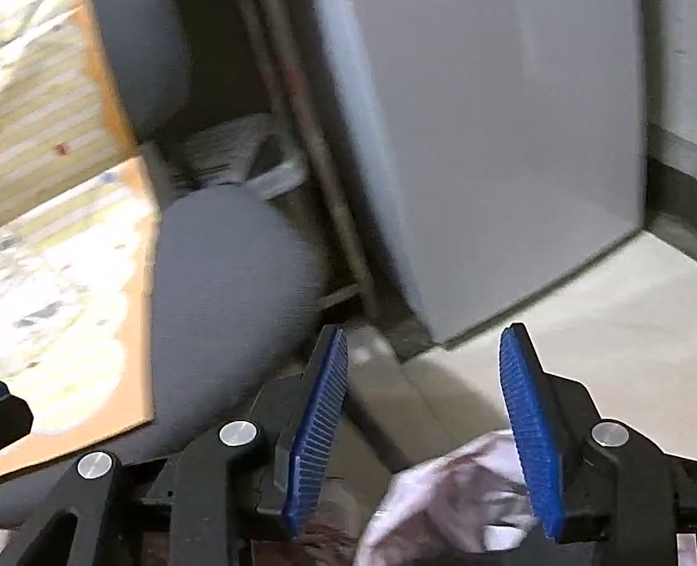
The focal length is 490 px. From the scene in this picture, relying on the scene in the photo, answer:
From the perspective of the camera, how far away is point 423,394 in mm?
813

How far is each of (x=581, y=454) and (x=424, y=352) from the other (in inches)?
32.22

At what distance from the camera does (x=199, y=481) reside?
74mm

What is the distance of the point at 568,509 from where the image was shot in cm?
6.2

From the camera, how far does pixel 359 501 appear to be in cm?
66.1

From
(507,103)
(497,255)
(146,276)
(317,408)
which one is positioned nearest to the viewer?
(317,408)

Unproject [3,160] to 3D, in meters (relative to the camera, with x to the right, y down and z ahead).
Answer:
(-0.432, -0.129, 0.483)

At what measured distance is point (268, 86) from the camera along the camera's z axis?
101.3 centimetres

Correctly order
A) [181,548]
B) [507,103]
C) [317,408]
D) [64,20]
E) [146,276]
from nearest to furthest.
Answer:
[181,548] → [317,408] → [146,276] → [64,20] → [507,103]

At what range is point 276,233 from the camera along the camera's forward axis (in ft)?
1.294

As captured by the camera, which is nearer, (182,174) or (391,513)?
(391,513)

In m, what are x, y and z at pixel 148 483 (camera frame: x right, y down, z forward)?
(-0.036, 0.036, 0.076)

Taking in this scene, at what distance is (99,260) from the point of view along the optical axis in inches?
19.66

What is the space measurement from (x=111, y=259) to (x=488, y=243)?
1.816 ft

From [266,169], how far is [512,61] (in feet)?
1.397

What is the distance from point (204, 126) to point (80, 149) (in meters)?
0.550

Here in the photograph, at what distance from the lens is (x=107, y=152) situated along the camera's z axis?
53.0 centimetres

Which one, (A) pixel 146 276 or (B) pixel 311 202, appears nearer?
(A) pixel 146 276

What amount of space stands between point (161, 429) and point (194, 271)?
15.2 centimetres

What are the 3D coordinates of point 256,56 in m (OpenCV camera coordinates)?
(-0.217, -0.492, 0.999)

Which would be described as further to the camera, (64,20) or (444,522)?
(64,20)

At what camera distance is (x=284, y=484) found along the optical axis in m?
0.076

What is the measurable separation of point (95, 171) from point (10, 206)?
127mm
